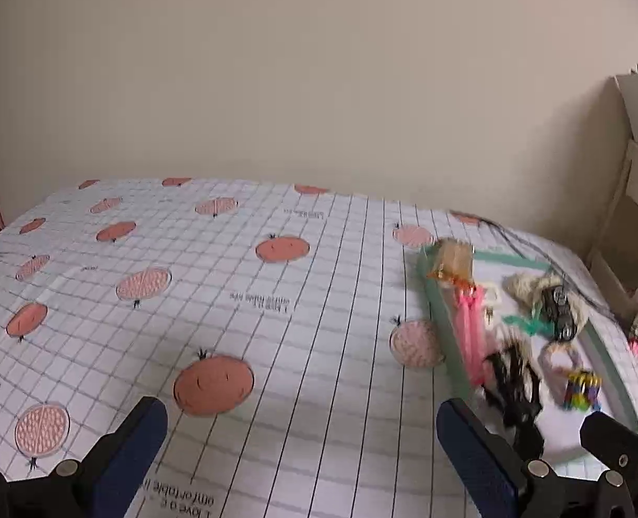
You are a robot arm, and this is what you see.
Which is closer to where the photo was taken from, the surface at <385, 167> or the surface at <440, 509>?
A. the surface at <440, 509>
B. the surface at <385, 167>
A
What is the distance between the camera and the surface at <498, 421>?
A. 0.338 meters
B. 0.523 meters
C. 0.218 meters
C
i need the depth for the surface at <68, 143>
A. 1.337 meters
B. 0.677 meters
B
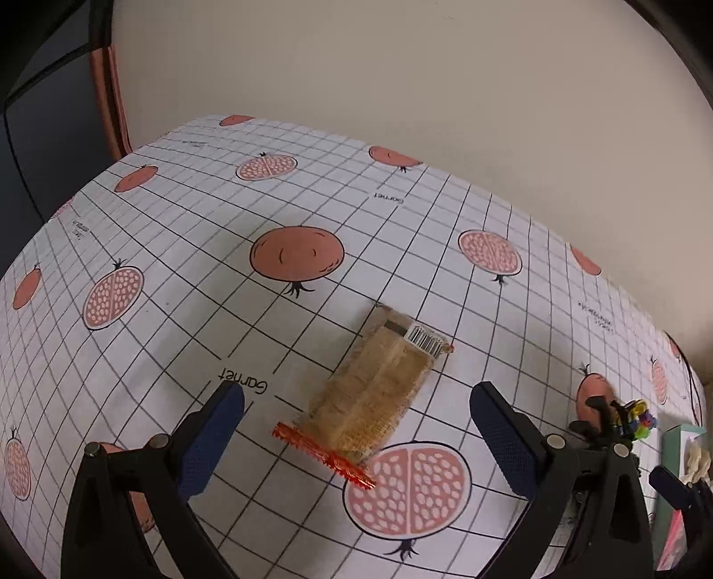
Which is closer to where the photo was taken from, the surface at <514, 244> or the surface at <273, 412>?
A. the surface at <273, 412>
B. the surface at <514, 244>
A
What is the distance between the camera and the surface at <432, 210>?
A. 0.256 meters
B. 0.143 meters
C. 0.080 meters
A
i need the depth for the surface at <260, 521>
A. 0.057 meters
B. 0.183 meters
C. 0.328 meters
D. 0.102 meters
D
